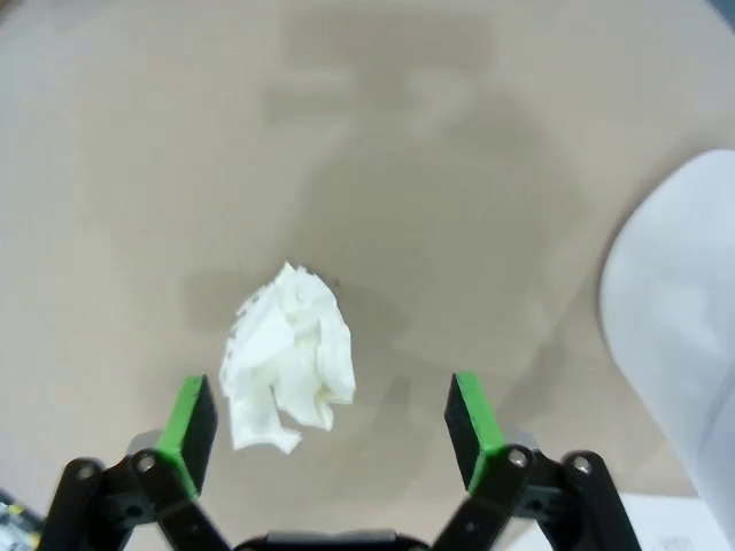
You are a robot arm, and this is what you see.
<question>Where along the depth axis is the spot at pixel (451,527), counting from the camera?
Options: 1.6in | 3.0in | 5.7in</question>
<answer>3.0in</answer>
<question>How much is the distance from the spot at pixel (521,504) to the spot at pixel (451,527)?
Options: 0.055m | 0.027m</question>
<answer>0.027m</answer>
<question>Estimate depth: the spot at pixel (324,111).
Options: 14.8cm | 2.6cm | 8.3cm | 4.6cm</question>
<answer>14.8cm</answer>
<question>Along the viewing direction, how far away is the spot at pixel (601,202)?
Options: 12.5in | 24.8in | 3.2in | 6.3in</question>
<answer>6.3in</answer>
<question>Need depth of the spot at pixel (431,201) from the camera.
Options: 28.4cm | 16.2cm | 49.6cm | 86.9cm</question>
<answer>16.2cm</answer>
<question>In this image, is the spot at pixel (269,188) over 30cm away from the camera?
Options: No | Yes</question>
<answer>No</answer>
